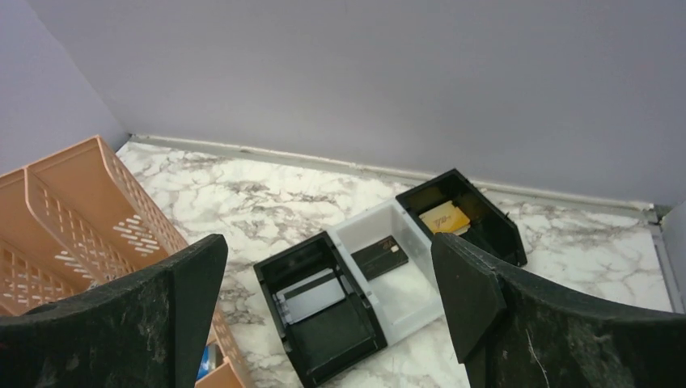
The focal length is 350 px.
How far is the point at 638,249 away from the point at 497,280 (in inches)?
24.29

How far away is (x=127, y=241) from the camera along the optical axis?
0.53 meters

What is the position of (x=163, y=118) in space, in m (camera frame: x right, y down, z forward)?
(-0.432, -0.184, 0.823)

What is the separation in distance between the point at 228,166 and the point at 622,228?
750 mm

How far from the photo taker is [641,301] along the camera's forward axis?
0.49 metres

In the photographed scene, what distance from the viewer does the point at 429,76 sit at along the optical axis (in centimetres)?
53.0

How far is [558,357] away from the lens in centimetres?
6.5

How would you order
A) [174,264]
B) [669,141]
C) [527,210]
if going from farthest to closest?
[527,210] → [669,141] → [174,264]

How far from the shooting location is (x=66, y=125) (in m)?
0.77

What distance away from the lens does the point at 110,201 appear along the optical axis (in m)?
0.48

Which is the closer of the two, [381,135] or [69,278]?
[69,278]

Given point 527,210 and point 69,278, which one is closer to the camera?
point 69,278

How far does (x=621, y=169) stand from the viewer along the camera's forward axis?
0.55 m

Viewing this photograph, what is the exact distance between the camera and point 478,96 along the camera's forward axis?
1.744 feet

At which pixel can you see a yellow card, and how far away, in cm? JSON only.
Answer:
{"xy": [444, 219], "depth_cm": 60.1}

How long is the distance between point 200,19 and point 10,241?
1.371 ft

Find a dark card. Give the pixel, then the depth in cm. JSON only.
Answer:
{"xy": [380, 257], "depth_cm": 57.8}

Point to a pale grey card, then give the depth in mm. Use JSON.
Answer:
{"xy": [311, 295], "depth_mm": 540}

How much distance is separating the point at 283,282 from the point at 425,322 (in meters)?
0.23

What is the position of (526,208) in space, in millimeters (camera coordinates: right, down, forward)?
(318, 22, 614)
